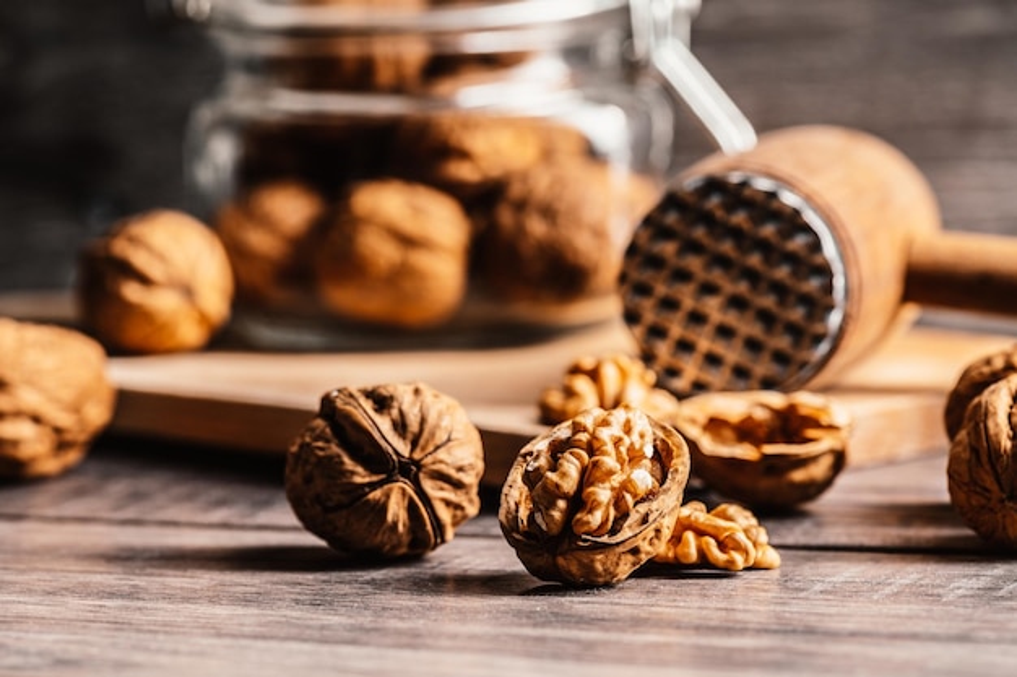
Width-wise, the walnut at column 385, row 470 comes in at 0.04 m.
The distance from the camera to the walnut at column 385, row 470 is 0.42 m.
